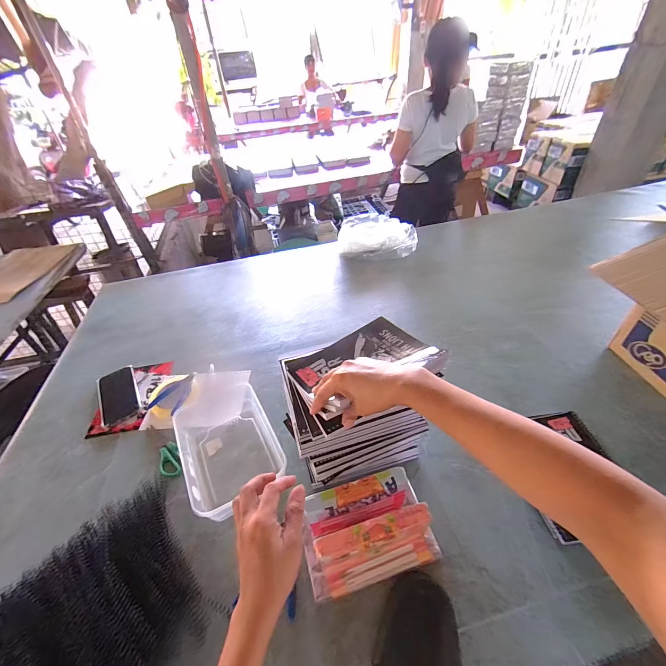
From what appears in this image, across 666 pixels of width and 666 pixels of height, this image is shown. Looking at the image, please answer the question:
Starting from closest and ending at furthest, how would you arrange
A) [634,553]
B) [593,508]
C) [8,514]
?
[634,553] < [593,508] < [8,514]

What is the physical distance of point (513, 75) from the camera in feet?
6.653

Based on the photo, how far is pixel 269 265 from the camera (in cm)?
128.5

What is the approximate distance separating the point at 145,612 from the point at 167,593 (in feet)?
0.097

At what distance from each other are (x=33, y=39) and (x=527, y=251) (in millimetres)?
2804

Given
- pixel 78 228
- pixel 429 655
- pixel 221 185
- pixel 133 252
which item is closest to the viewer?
pixel 429 655

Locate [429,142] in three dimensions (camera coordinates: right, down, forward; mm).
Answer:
(503, -1001, 1686)

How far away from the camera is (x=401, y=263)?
114.6 cm

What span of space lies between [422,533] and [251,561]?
0.867 feet

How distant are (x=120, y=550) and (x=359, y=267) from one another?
0.940 metres

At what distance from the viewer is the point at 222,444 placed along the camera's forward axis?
0.643 metres

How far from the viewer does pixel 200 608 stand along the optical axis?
1.533 ft

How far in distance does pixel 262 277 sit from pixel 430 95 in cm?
123.9

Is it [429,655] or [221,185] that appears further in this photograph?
[221,185]

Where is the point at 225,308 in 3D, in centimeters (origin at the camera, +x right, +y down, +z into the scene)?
(-34.1, -7.8, 101.7)

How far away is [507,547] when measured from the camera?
1.583ft

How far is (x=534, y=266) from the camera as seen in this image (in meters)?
1.248

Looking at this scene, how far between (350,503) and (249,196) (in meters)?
1.973

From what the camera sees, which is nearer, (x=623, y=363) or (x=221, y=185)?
(x=623, y=363)

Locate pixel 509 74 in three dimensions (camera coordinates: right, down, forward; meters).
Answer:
(1.124, -1.645, 2.046)

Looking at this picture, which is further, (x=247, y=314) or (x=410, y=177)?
(x=410, y=177)

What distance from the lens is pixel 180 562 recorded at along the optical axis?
49.7 cm

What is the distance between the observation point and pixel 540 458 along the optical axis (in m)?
0.274
